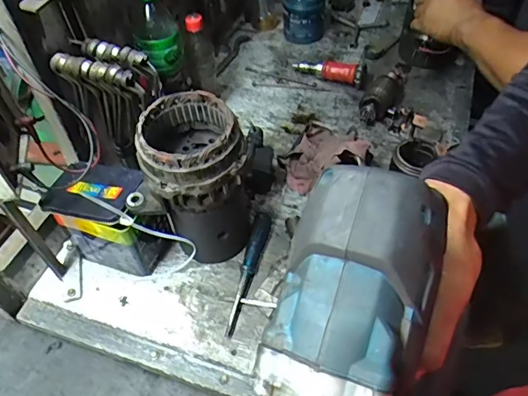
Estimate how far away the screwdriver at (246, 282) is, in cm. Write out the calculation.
Edges: (260, 212), (230, 338)
Real size across the line of sight ≈ 18.9 cm
Size in the image = √((260 - 230)² + (338 - 212)²) = 130 px
Focal length ≈ 450 px
Depth = focal length × real size / size in the image = 450 × 18.9 / 130 = 65.4 cm
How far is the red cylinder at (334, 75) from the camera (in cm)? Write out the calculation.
Edges: (292, 66), (366, 73)
Real size across the line of sight ≈ 15.3 cm
Size in the image = √((366 - 292)² + (73 - 66)²) = 74 px
Depth = focal length × real size / size in the image = 450 × 15.3 / 74 = 93.0 cm
